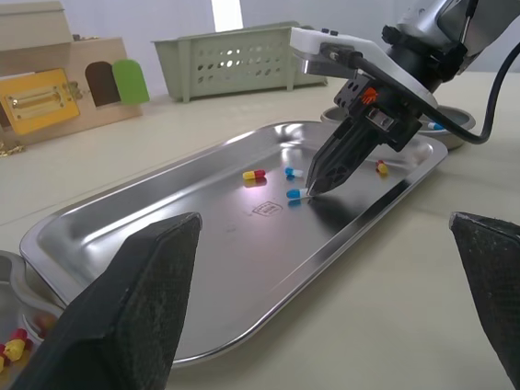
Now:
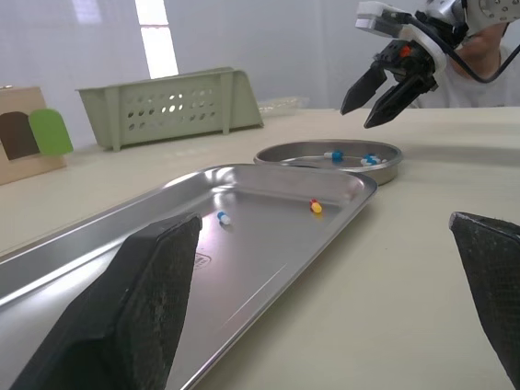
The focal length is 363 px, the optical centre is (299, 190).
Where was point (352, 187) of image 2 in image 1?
[421, 150]
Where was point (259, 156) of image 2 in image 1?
[325, 115]
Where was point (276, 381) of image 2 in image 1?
[344, 320]
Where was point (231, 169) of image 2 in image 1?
[299, 126]
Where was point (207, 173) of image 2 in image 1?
[276, 128]
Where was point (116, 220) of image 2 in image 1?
[194, 167]
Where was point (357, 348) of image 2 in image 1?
[419, 301]
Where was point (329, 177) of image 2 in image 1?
hidden
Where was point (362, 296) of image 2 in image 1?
[425, 256]
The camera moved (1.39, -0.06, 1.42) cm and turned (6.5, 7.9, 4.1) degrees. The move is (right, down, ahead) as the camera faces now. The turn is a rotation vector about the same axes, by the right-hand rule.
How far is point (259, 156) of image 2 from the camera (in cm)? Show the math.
In image 1: (325, 115)
Lens distortion: small
Without the rotation = (325, 115) rotated by (-6.5, -7.9, -4.1) degrees = (271, 157)
Disparity in x = 271 − 259 = 12 px
Pixels from centre = 271 − 299 = -28 px
Depth = (focal length × move right − pixels from centre × move ahead) / disparity = (363 × 1.39 − (-28) × 1.42) / 12 = (504.57 − (-39.76)) / 12 = 544.33 / 12 = 45.4 cm
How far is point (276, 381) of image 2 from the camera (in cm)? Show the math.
In image 1: (344, 320)
Lens distortion: small
Without the rotation = (344, 320) rotated by (-6.5, -7.9, -4.1) degrees = (306, 365)
Disparity in x = 306 − 276 = 30 px
Pixels from centre = 306 − 299 = 7 px
Depth = (focal length × move right − pixels from centre × move ahead) / disparity = (363 × 1.39 − 7 × 1.42) / 30 = (504.57 − 9.94) / 30 = 494.63 / 30 = 16.5 cm
